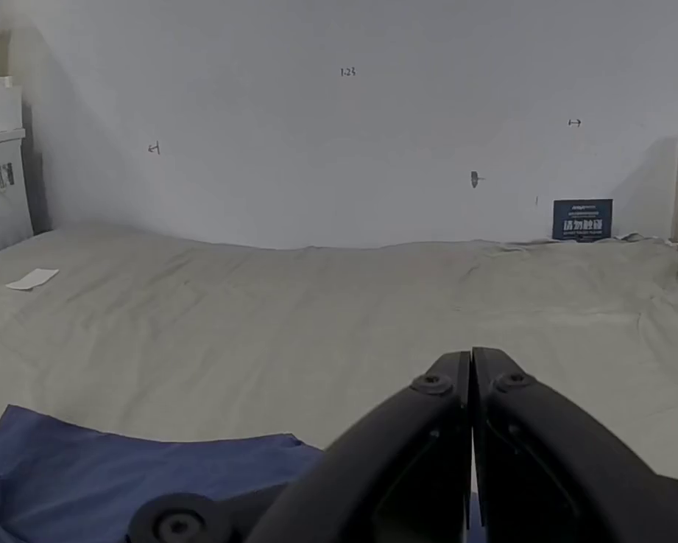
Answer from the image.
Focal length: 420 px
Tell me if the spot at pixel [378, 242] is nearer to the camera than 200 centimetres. yes
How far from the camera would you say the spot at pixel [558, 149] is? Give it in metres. Maybe 0.944 metres.
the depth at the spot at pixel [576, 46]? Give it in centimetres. Around 82.6 centimetres.
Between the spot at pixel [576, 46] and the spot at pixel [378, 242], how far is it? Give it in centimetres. roughly 76.0 centimetres
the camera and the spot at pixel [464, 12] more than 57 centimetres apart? yes
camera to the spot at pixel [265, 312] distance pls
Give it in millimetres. Roughly 804 millimetres from the viewpoint.
